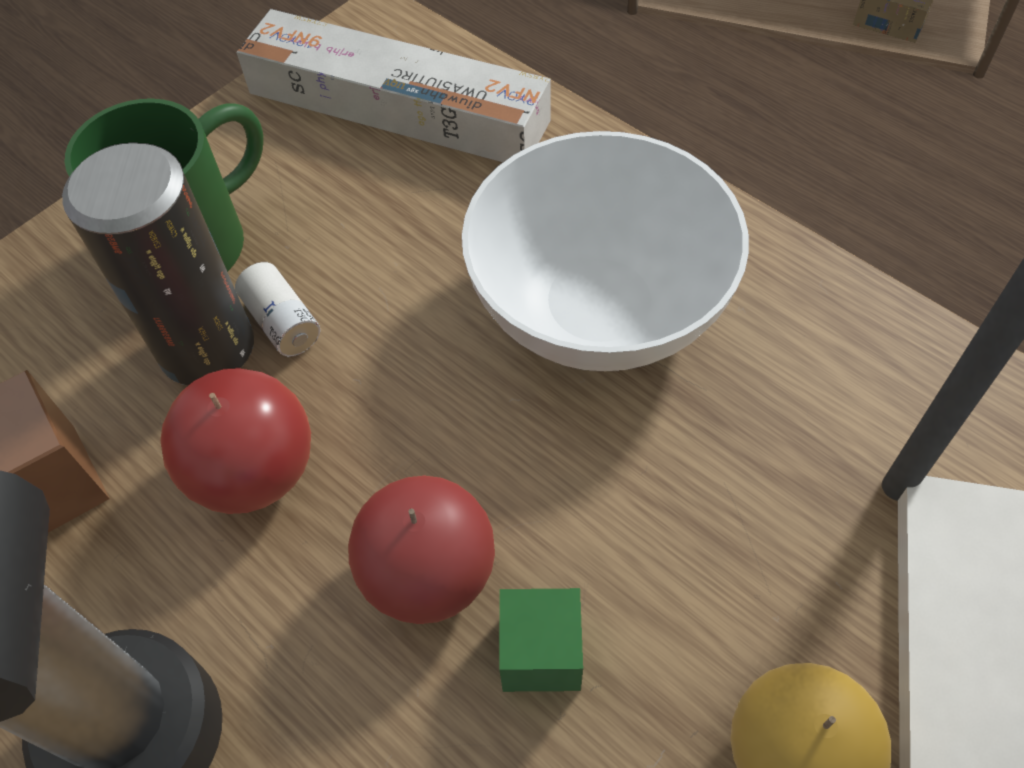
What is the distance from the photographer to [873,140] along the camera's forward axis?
1857 mm

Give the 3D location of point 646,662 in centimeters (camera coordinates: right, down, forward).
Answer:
(6.1, 12.7, 45.3)

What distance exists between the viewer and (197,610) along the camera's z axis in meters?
0.473

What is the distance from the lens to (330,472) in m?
0.509

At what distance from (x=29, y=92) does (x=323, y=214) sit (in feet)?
5.605

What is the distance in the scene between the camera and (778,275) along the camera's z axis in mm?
567

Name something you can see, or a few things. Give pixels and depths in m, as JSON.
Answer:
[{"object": "bowl", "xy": [604, 249], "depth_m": 0.574}, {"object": "block", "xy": [540, 640], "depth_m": 0.424}]

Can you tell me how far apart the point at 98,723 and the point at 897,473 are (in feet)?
1.189

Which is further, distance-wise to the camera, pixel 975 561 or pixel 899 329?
pixel 899 329

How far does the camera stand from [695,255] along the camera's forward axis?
1.801ft

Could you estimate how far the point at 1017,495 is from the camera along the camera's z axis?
47.4cm

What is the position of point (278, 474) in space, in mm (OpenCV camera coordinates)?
(-109, 42, 464)

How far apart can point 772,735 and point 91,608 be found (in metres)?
0.316

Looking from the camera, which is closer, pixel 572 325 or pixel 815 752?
pixel 815 752

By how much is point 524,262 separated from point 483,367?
0.221 ft

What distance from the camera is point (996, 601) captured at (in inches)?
17.61

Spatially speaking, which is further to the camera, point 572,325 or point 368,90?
point 368,90

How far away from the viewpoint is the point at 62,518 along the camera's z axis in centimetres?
49.4
